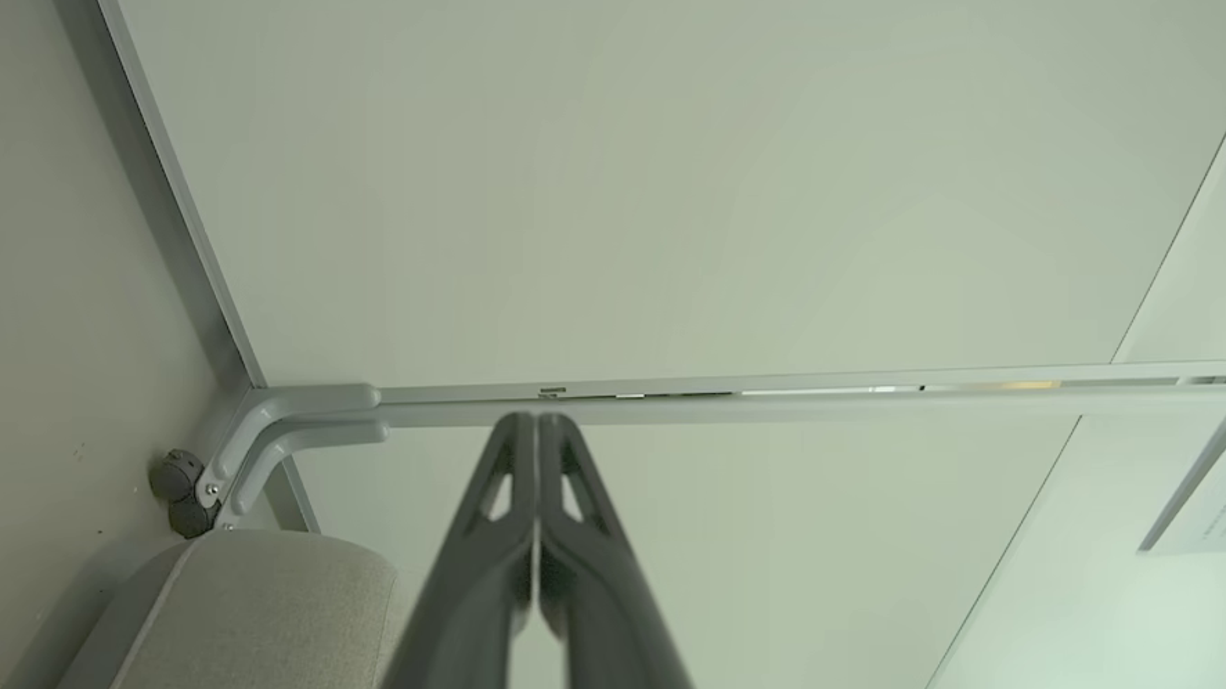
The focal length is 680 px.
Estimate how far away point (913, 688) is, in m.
1.366
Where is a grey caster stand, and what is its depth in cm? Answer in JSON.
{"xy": [284, 421], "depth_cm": 97.9}
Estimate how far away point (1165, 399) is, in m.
0.901
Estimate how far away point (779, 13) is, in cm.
64.0
